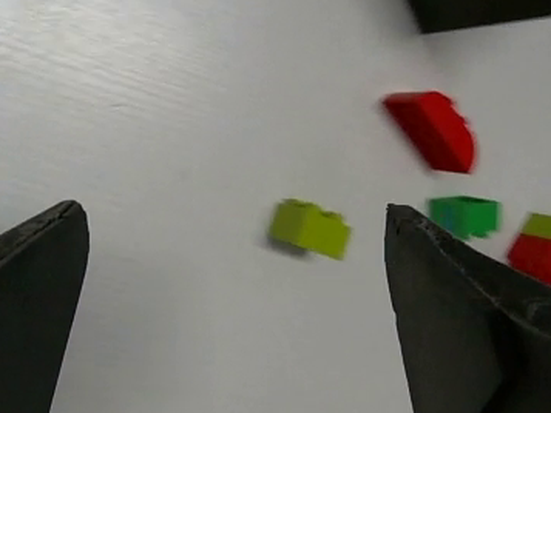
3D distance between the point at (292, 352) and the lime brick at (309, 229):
86mm
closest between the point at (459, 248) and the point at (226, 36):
The point at (459, 248)
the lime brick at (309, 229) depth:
320mm
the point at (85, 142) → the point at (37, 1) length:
68mm
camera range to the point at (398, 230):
137mm
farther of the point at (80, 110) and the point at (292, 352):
The point at (292, 352)
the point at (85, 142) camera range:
286mm
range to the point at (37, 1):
266mm
